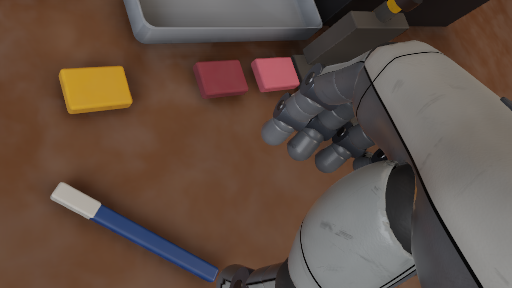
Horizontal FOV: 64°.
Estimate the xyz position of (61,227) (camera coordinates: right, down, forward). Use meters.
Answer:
(-0.140, 0.060, 0.296)

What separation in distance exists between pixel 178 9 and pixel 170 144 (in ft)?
0.465

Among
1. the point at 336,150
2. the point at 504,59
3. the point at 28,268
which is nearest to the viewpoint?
the point at 336,150

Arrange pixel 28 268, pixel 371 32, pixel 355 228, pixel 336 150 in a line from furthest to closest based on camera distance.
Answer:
1. pixel 371 32
2. pixel 28 268
3. pixel 336 150
4. pixel 355 228

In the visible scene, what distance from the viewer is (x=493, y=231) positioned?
7.1 centimetres

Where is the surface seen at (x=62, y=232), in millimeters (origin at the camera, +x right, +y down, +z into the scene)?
(-139, 63, 296)

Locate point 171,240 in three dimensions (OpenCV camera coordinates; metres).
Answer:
(-0.069, 0.078, 0.336)

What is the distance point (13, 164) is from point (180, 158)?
12.7 cm

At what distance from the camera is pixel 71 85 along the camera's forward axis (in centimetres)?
31.9

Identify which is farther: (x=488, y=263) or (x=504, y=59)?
(x=504, y=59)

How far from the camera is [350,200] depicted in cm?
10.0

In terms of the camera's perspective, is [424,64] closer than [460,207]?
No

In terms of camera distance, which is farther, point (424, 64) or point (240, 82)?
point (240, 82)

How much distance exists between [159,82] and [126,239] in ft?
0.467

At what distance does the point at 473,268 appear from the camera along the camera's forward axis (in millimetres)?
71

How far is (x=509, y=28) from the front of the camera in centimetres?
84.6

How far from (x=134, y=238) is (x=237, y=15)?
262 mm

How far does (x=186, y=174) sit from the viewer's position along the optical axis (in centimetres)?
36.1

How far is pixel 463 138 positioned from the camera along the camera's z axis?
0.284 ft

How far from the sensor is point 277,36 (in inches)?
17.97

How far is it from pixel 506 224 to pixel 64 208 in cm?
29.6

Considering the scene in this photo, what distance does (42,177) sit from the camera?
300 millimetres

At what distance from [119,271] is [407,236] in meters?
0.265
